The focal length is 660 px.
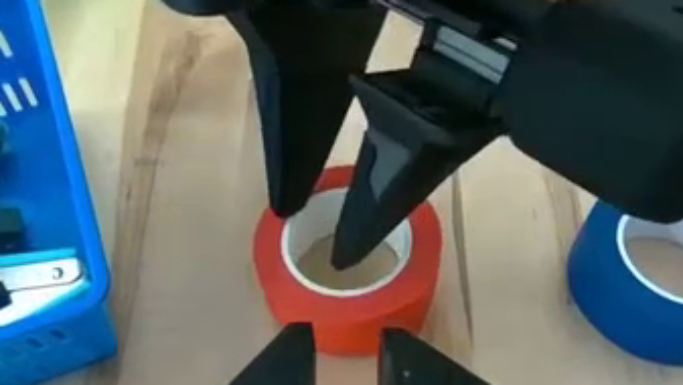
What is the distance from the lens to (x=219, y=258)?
0.793 ft

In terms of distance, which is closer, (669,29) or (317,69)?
(669,29)

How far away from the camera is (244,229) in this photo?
24.9cm

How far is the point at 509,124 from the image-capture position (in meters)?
0.131

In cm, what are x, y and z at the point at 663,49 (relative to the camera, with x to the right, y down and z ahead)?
(5.2, -2.3, 11.3)

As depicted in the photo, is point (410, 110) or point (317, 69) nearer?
point (410, 110)

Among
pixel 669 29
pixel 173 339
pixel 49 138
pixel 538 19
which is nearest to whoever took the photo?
pixel 669 29

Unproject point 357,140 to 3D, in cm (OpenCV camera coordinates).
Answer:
(0.6, -2.1, 28.1)

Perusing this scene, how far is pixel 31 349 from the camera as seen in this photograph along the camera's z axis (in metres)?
0.186

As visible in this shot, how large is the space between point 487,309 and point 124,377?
0.126m

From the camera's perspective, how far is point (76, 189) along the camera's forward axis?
0.625ft

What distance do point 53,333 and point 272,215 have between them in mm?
80

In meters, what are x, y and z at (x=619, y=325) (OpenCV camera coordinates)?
(0.088, 0.043, 0.215)

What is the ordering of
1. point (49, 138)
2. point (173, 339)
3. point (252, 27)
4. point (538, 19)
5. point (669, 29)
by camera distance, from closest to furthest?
point (669, 29) < point (538, 19) < point (252, 27) < point (173, 339) < point (49, 138)

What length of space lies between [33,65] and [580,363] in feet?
0.784

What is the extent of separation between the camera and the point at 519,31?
14.6cm

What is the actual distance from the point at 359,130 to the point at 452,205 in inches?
2.19

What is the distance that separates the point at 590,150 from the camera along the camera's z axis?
0.391ft

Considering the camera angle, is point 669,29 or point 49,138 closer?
point 669,29

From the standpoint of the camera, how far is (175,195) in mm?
259

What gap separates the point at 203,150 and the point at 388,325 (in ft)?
0.374

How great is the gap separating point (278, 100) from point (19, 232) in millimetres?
113

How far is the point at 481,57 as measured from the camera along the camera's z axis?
0.480 ft
